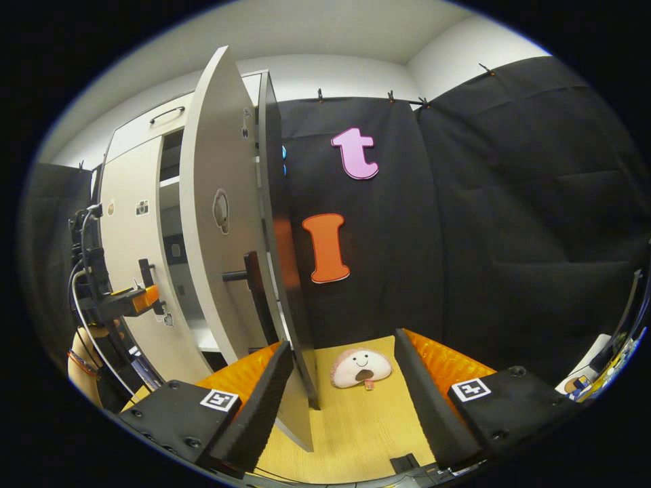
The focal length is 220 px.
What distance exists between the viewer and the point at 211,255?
18.8 cm

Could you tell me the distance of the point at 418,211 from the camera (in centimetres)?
102.3

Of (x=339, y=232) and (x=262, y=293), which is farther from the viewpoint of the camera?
(x=339, y=232)

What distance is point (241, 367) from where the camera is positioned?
0.10 metres

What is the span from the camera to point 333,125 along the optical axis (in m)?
0.96

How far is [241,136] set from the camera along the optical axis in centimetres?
32.5

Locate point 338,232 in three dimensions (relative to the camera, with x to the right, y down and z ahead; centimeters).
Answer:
(6.0, -5.8, 99.0)

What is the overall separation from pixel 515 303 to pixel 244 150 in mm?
1155

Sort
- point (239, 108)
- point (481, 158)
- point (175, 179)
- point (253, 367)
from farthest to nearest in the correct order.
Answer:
point (481, 158) > point (175, 179) > point (239, 108) > point (253, 367)

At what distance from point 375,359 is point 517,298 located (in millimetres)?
701

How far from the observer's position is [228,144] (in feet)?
0.83

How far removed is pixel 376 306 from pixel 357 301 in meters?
0.11

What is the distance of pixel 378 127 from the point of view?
0.99m

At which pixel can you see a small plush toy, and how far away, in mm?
[361, 368], 647 mm

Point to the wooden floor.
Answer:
(369, 427)

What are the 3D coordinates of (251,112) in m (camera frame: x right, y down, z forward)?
(-0.177, -0.348, 0.396)

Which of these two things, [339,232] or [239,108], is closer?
[239,108]

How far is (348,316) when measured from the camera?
1018 mm

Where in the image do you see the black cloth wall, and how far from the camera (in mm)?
(512, 237), 676 mm

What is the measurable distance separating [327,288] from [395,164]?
782mm
